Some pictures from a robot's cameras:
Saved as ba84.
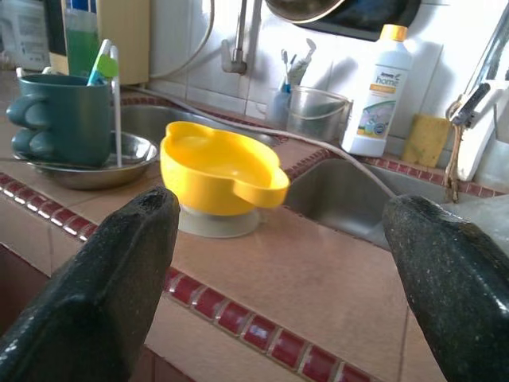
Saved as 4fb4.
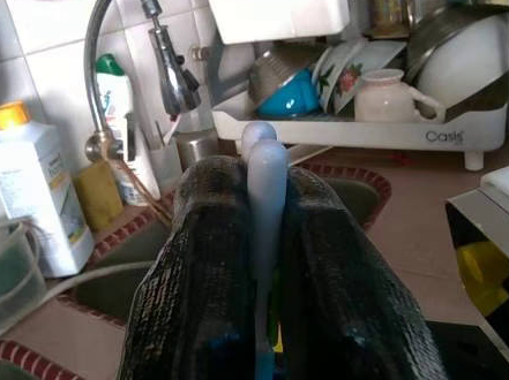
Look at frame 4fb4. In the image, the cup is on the right.
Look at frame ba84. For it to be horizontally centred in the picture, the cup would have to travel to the right.
